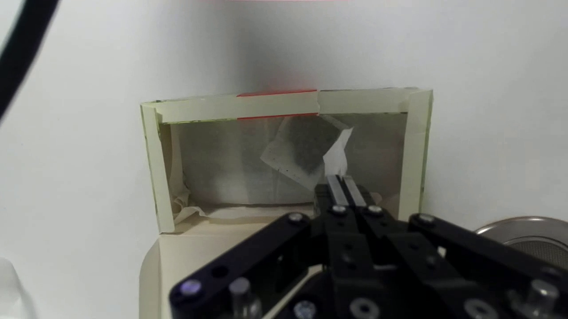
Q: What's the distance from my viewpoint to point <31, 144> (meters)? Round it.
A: Roughly 0.45 meters from the viewpoint.
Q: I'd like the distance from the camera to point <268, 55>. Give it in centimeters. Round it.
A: 38 centimeters, roughly.
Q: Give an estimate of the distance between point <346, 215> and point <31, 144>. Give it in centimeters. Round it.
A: It comes to 50 centimeters.
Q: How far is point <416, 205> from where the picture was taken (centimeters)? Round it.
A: About 28 centimeters from the camera.
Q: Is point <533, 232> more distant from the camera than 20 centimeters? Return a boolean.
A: true
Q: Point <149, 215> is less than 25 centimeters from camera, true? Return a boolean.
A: false
